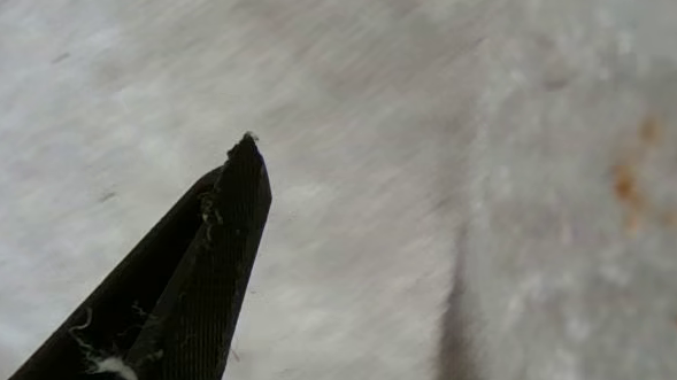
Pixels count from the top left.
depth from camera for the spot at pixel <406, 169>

0.231 meters

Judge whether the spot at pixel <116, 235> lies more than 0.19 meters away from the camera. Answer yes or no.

yes

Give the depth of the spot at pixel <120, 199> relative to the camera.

0.348 meters

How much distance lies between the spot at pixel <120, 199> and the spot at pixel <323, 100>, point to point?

0.155 meters

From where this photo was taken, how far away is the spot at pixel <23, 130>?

0.338 meters

